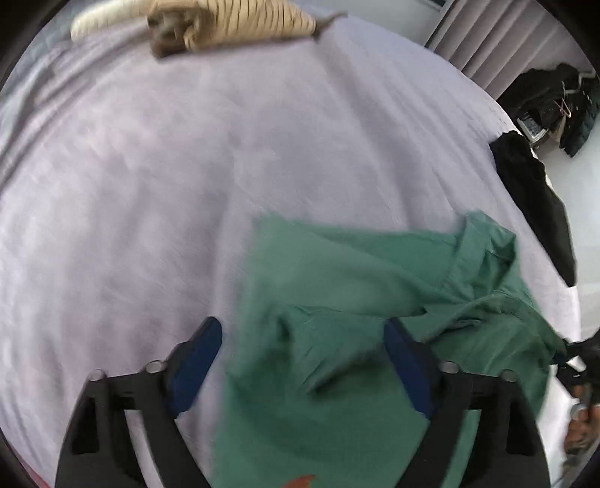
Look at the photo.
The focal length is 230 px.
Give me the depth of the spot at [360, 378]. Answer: 0.159 metres.
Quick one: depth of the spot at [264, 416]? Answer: 0.141 metres.
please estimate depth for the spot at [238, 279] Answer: 0.175 metres.
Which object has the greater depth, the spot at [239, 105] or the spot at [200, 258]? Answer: The spot at [239, 105].
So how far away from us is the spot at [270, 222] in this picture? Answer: 0.191 metres.
